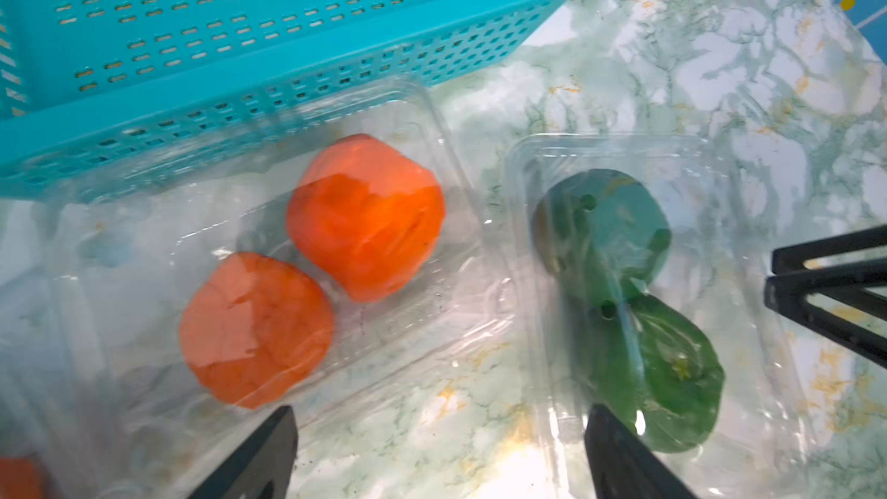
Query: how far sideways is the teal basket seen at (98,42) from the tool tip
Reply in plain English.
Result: The left/right gap between the gripper fingers and the teal basket seen at (98,42) measures 20.6 centimeters left.
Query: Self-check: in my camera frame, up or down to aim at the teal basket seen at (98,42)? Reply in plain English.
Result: In my own camera frame, to point at the teal basket seen at (98,42) I have to go up.
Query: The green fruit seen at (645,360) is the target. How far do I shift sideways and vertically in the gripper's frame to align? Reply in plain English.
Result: In the gripper's own frame, pointing the fingers straight at the green fruit seen at (645,360) calls for a shift of 10.5 centimeters right and 4.9 centimeters down.
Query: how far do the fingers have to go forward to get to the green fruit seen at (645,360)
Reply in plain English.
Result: The along-axis distance from the fingertips to the green fruit seen at (645,360) works out to 6.7 centimeters.
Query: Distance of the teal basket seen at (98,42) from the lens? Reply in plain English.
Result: Relative to the camera, the teal basket seen at (98,42) sits at a depth of 21.7 centimeters.
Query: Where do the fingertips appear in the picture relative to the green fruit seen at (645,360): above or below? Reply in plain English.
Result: In the picture, the fingertips are below the green fruit seen at (645,360).
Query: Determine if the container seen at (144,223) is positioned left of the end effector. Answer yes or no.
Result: Yes.
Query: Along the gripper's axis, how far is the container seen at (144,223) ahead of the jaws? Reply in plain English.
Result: For the fingertips to be even with the container seen at (144,223), the arm must advance 11.5 centimeters.
